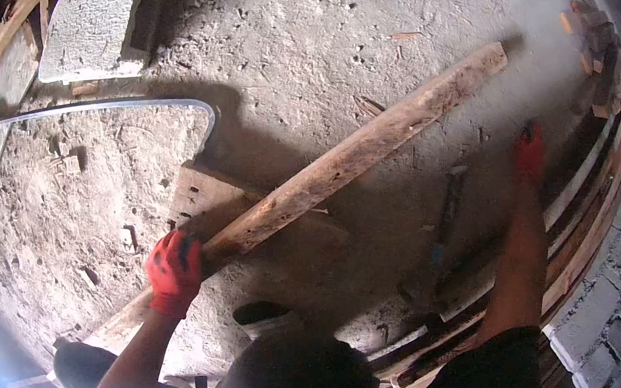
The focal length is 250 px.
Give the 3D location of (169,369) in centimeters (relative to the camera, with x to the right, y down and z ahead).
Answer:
(-42.0, 54.1, 54.7)

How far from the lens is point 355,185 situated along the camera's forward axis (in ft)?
1.385

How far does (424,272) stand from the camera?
498 millimetres

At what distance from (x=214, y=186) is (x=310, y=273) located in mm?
250

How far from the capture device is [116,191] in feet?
1.194

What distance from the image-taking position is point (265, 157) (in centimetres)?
38.6

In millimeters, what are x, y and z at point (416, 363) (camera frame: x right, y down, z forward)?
(291, 439, 513)

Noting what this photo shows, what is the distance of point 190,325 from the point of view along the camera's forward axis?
1.610ft

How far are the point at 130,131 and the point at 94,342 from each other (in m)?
0.545

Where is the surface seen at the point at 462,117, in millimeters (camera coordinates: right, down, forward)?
(295, -149, 409)

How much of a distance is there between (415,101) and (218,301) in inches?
20.14

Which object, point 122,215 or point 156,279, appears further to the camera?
point 122,215

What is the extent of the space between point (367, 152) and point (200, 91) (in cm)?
25.9

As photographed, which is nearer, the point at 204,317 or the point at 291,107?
the point at 291,107

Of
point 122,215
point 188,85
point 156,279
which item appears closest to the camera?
point 156,279

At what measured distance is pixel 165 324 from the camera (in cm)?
28.4

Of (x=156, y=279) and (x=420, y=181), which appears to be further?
(x=420, y=181)

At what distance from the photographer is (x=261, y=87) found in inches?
13.80

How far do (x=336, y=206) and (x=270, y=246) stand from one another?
0.134m

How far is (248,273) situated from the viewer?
0.455 meters

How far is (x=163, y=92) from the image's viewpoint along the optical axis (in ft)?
1.066

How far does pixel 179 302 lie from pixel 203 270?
2.47 inches

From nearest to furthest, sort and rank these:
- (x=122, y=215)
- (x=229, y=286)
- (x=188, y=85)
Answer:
(x=188, y=85), (x=122, y=215), (x=229, y=286)
